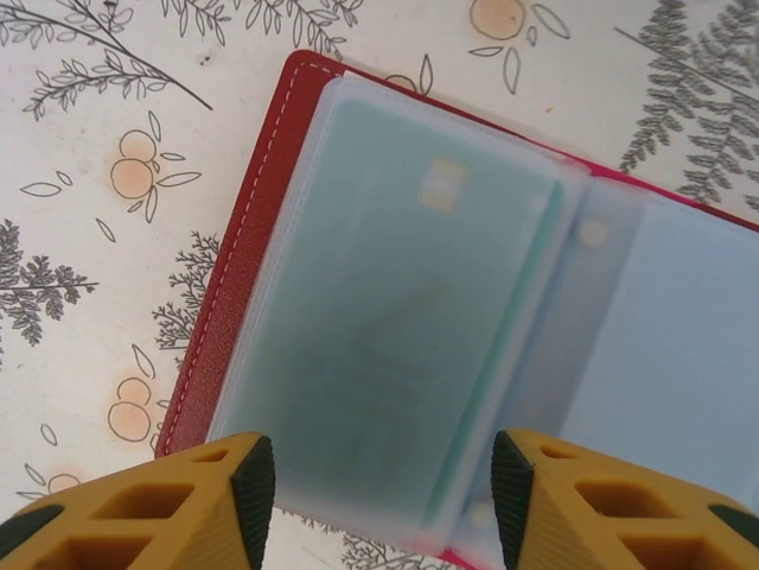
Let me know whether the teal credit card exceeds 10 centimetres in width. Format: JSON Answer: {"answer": false}
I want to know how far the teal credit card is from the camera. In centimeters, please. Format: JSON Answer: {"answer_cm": 10.6}
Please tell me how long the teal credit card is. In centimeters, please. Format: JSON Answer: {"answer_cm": 9.9}
